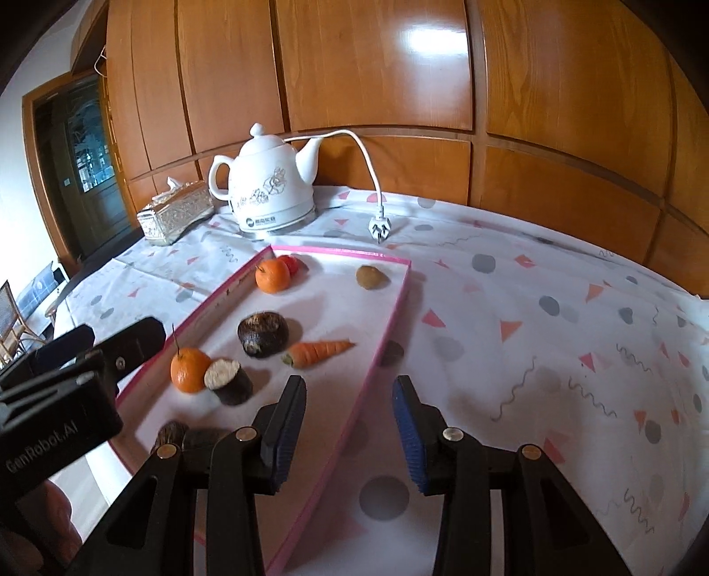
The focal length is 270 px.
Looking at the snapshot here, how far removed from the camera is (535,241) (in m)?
0.362

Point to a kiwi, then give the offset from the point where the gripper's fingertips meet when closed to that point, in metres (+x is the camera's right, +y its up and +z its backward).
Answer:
(372,277), offset (0.023, 0.070, -0.153)

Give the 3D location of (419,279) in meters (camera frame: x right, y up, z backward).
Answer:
(0.081, 0.034, -0.303)

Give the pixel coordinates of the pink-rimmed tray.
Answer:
[384, 328]

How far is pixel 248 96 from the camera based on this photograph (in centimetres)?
45.3

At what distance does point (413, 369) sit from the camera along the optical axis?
0.702 ft

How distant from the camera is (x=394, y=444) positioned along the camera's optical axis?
0.168 meters

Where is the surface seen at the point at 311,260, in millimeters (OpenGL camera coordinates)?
(-45, 60, -332)

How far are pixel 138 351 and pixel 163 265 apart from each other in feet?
1.440

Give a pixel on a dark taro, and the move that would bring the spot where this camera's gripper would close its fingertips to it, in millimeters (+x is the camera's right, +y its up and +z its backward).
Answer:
[262, 333], offset (-74, 16, -95)

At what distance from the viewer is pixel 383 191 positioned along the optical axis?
0.486 meters

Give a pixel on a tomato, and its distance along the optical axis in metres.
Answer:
[291,264], 0.314 metres

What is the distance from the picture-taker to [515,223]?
1.246 ft

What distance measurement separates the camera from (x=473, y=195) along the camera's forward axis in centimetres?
41.7

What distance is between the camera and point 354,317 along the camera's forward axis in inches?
10.37

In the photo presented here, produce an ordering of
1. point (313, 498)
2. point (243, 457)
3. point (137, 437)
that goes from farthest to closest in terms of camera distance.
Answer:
point (137, 437)
point (313, 498)
point (243, 457)

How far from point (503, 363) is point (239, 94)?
2.370 ft

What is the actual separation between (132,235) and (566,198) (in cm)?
111.4

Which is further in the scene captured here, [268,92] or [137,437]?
[268,92]

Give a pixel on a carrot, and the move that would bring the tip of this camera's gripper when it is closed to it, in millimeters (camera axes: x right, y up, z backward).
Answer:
(320,352), offset (-24, 2, -88)

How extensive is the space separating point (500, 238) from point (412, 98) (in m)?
0.274
